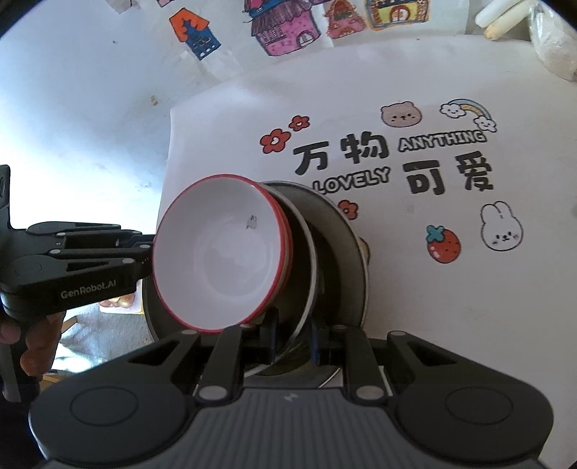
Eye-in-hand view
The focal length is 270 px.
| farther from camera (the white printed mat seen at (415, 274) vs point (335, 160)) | point (335, 160) |
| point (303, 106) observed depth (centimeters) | 25 |
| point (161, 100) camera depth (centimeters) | 32 |
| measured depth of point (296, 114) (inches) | 10 |
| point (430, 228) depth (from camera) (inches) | 7 |
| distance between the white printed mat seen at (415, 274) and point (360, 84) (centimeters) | 20 |
